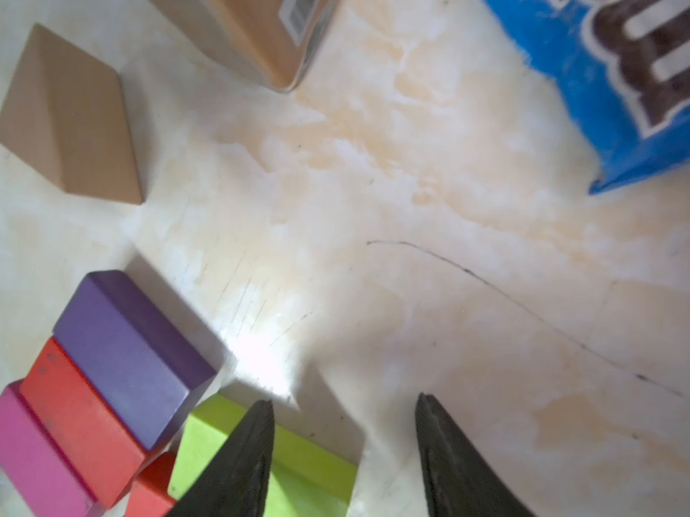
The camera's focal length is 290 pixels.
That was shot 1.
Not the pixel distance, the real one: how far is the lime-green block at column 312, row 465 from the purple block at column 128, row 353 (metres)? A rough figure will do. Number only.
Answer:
0.08
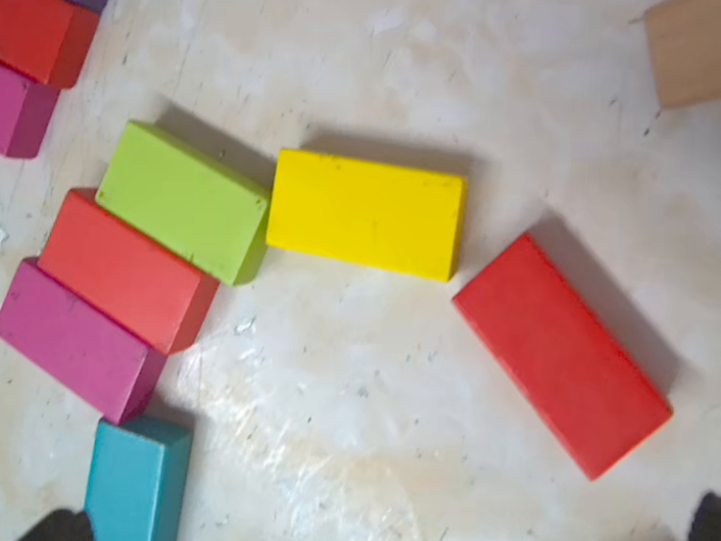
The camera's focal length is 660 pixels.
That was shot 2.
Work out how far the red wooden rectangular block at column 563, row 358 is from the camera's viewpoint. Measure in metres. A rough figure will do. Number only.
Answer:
0.19
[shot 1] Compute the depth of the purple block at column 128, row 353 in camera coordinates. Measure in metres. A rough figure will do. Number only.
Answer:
0.11
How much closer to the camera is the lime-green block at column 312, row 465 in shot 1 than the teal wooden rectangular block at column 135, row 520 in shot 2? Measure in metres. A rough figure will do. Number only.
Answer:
0.13
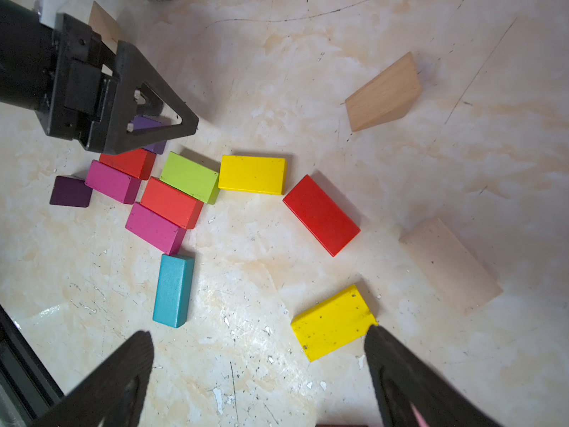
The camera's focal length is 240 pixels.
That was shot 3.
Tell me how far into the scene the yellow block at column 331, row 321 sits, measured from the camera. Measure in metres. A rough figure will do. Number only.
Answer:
0.20
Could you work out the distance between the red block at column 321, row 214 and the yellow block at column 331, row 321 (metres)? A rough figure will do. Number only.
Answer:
0.08
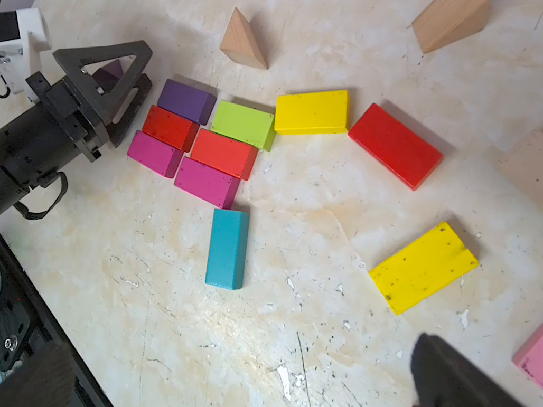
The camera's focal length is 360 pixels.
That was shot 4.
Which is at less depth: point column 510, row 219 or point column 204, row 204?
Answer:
point column 510, row 219
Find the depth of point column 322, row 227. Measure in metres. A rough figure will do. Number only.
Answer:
0.30
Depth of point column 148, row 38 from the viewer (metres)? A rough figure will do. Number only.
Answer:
0.40
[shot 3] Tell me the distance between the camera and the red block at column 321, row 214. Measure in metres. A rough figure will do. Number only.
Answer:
0.20
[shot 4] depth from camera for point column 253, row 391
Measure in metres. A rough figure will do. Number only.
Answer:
0.30
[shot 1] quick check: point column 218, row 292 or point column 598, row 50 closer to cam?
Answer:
point column 598, row 50
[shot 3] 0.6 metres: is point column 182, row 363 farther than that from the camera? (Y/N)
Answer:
N
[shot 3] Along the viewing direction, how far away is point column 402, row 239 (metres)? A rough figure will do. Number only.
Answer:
0.20
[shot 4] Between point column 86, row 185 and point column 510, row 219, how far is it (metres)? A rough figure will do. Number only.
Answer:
0.41
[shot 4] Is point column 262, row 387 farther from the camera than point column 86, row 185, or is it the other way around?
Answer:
point column 86, row 185
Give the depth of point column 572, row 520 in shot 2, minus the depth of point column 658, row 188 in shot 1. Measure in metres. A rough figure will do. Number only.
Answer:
0.12
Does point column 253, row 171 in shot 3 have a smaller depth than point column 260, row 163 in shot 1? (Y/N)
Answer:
N
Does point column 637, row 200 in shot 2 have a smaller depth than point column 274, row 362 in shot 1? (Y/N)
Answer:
N
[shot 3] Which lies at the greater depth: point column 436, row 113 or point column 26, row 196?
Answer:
point column 26, row 196
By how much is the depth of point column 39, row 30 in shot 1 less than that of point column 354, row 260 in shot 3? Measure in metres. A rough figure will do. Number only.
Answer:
0.11
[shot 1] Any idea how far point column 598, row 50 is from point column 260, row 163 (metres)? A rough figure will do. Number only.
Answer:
0.11
